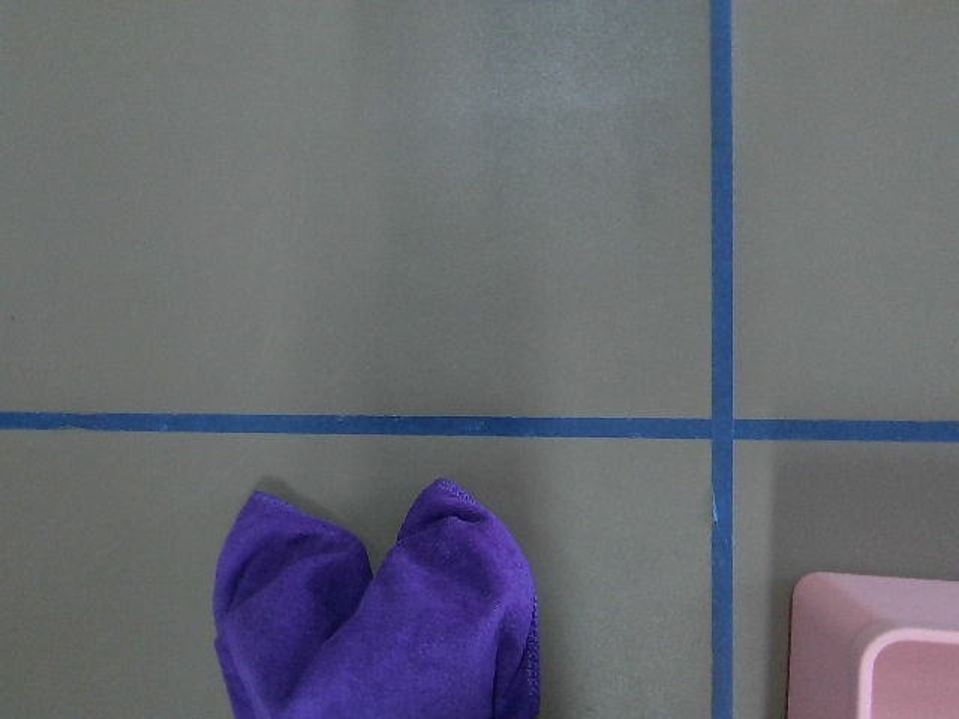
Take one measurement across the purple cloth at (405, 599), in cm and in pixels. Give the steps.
Real span: about 16.5 cm
Edge pixels: (215, 599), (535, 599)
Span in the image = 535 - 215 = 320 px
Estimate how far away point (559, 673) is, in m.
0.349
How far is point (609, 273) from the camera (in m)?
0.347
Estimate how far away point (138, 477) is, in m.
0.379
